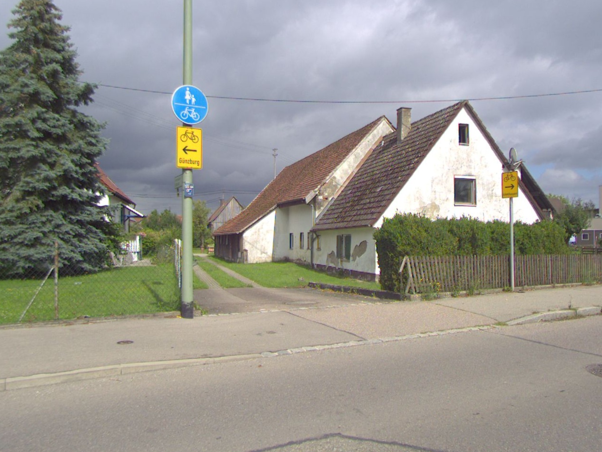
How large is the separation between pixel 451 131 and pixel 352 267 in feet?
23.1

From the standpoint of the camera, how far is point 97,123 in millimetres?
20792

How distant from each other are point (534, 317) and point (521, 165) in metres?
45.1

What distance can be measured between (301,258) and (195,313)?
20.5 m

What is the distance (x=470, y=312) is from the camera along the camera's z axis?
8.39m

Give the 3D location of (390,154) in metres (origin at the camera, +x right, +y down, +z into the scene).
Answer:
(4.32, -3.28, 22.78)

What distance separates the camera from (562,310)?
28.8 ft

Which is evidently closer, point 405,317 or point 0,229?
point 405,317

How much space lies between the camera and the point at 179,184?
7308 millimetres

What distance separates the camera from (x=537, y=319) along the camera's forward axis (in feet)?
27.1

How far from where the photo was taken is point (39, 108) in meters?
17.4

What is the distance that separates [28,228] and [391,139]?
1716 cm

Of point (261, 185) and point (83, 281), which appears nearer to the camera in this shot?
point (83, 281)

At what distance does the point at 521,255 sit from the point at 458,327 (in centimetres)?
631

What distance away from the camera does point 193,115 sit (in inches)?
291

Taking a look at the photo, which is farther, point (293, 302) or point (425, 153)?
point (425, 153)

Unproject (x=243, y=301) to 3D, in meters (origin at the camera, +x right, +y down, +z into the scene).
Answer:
(-1.24, 1.55, 10.00)

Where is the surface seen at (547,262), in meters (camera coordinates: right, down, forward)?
(6.80, 0.98, 13.22)

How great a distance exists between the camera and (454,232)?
13196 mm

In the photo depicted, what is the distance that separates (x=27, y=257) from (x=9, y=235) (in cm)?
101

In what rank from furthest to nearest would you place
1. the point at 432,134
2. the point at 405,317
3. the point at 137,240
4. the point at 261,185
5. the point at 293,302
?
1. the point at 261,185
2. the point at 137,240
3. the point at 432,134
4. the point at 293,302
5. the point at 405,317

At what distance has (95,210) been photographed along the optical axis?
19.8m

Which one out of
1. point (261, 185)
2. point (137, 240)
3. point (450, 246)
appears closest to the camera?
point (450, 246)
